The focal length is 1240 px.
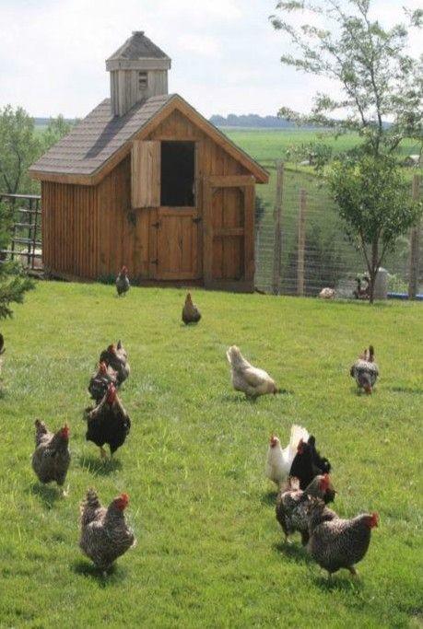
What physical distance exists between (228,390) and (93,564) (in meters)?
7.44

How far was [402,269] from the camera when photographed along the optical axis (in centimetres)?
4528

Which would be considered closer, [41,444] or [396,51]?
[41,444]

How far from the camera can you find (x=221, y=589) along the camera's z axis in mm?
9578

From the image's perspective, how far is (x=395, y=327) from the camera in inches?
1004

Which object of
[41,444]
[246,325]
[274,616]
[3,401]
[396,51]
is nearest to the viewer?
[274,616]

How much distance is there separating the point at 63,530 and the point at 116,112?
27111 millimetres

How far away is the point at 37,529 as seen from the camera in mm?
10750

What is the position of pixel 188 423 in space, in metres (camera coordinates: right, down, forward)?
(-0.28, 1.34, 15.18)

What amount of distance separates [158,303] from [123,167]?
6.83 meters

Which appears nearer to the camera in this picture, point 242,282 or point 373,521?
point 373,521

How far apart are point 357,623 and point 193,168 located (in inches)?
1154

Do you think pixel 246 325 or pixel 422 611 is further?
pixel 246 325

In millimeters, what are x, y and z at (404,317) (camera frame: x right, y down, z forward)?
(4282, 61, 27484)

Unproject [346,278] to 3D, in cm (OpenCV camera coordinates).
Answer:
(443, -118, 4075)

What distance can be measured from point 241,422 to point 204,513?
3803 millimetres

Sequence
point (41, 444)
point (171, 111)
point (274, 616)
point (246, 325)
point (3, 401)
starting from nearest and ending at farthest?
point (274, 616)
point (41, 444)
point (3, 401)
point (246, 325)
point (171, 111)

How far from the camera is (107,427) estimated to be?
42.2ft

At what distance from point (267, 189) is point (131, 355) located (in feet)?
137

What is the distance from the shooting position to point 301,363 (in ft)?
65.7

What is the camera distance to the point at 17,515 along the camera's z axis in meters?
11.1

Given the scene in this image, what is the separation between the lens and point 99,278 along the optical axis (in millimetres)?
33375

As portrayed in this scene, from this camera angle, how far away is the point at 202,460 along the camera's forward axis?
43.3 ft
